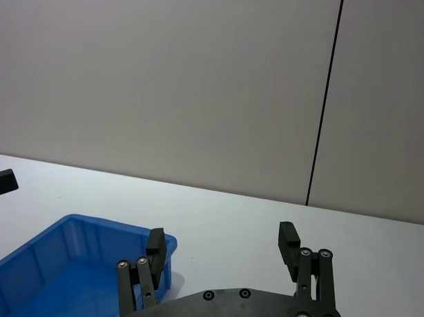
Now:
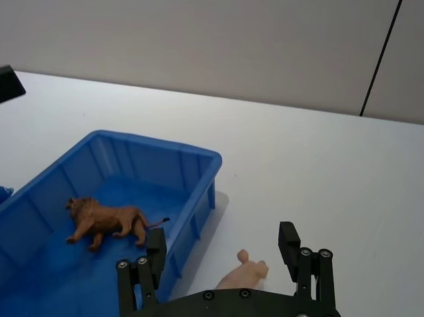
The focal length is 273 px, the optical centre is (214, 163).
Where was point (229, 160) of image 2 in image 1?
[189, 243]
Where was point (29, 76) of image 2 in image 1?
[14, 161]
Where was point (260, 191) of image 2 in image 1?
[214, 272]
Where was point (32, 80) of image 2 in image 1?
[16, 165]
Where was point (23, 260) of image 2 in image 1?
out of view
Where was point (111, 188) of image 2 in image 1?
[76, 269]
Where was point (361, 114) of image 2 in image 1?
[306, 204]
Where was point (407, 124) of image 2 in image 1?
[343, 212]
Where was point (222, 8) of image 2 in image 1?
[188, 116]
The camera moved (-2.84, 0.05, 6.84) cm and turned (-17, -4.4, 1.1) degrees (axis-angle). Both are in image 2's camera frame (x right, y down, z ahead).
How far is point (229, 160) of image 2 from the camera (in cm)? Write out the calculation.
In image 1: (189, 243)
Lens distortion: small
Without the rotation = (189, 243) rotated by (17, 4.4, -1.1) degrees = (211, 160)
Disparity in x = 211 - 229 = -18 px
Pixels from centre = 211 - 214 = -3 px
Depth = (focal length · move right - pixels from centre · move ahead) / disparity = (273 · (-2.84) - (-3) · 6.84) / (-18) = (-775.32 - (-20.52)) / (-18) = -754.8 / (-18) = 41.9 cm
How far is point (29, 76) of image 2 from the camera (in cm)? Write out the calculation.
In image 1: (14, 161)
Lens distortion: small
Without the rotation = (14, 161) rotated by (17, 4.4, -1.1) degrees = (36, 83)
Disparity in x = 36 - 29 = 7 px, too small to triangulate
Estimated depth ≈ 68.2 cm
